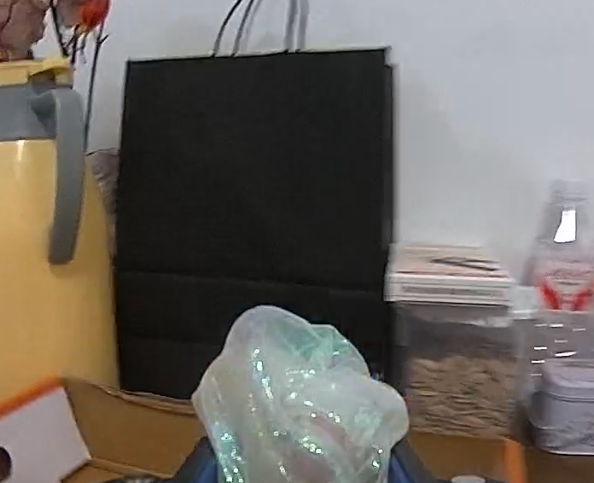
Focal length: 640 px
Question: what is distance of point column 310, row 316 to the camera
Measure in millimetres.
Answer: 541 millimetres

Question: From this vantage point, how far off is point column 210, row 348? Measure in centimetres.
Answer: 56.8 centimetres

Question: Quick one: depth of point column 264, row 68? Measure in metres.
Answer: 0.539 metres

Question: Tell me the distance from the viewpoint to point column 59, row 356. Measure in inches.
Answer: 18.0 inches

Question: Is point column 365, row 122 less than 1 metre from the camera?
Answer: Yes

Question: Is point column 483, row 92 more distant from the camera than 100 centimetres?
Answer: No

